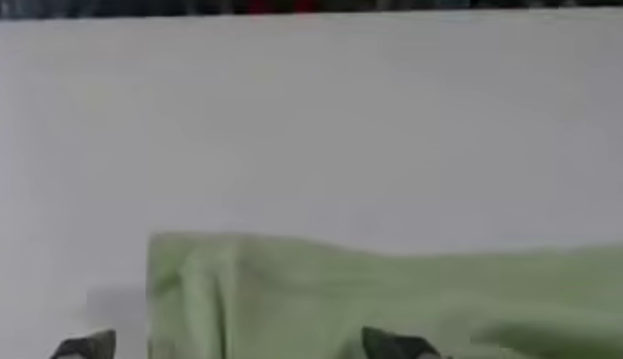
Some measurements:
(1) How far off is the surface at column 310, row 277 from whoever took this picture, in inches?
Solution: approx. 11.6 inches
(2) What is the direct line distance between the shirt at column 500, row 345 and the surface at column 587, row 234, in inches?
Solution: approx. 4.3 inches
(3) What's the depth of the surface at column 35, row 293 in this frame, in inches?
Solution: approx. 10.8 inches
(4) How far does the shirt at column 500, row 345 lie from the point of view of this shot, in inches?
Solution: approx. 10.6 inches
